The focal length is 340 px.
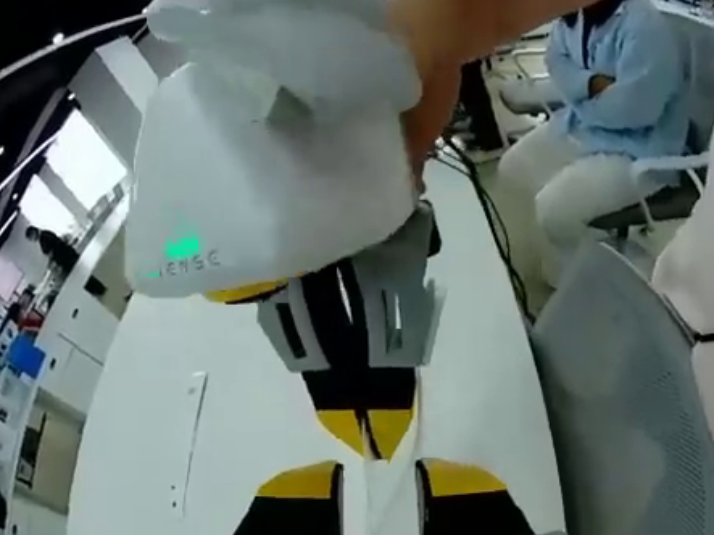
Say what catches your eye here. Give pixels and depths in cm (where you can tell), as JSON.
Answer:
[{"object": "thin white strip", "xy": [187, 419], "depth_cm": 55.2}, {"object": "bag", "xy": [371, 516]}, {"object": "grey mesh chair", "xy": [640, 400]}]

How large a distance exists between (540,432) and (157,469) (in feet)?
2.21

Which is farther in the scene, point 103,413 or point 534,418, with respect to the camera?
point 103,413

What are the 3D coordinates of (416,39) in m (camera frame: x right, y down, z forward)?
(0.021, -0.088, 0.108)

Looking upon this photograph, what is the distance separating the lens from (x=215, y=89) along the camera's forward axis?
0.05m

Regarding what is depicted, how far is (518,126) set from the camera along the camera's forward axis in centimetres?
182.2

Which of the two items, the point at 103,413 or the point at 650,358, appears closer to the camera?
the point at 650,358

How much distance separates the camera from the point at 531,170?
0.93 metres

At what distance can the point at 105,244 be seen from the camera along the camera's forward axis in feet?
7.21

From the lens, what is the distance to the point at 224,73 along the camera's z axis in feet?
0.17

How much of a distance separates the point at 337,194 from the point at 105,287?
406.0 cm

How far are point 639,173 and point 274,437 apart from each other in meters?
0.97

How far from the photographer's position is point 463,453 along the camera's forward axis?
0.33m

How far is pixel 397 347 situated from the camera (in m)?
0.13

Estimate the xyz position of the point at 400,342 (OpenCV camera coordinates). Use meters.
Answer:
(0.017, 0.029, 0.131)

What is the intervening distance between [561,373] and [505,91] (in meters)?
1.73

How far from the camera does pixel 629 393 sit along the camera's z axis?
8.98 inches

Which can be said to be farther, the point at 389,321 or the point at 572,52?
the point at 572,52
